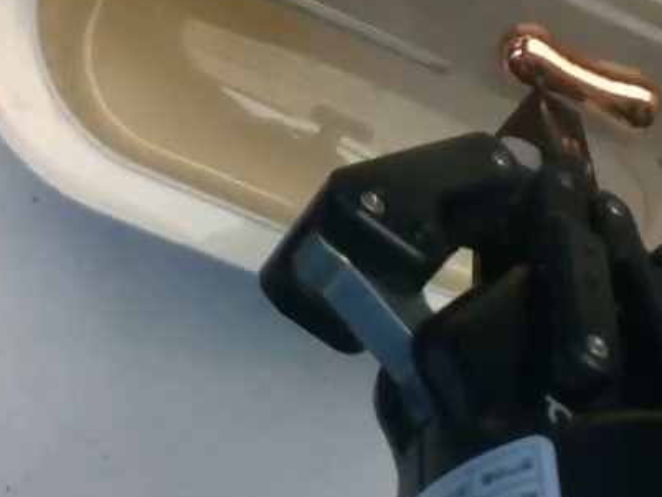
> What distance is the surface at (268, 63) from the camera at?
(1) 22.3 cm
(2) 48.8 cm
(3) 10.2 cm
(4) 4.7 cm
2
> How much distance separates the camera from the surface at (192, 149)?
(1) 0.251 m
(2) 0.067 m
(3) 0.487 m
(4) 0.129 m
3
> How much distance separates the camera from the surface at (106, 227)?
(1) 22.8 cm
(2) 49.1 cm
2
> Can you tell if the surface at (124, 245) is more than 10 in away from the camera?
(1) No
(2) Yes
2
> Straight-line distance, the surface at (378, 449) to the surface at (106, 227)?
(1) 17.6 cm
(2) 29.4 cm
1
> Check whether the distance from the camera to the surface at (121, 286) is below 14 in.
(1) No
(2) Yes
1
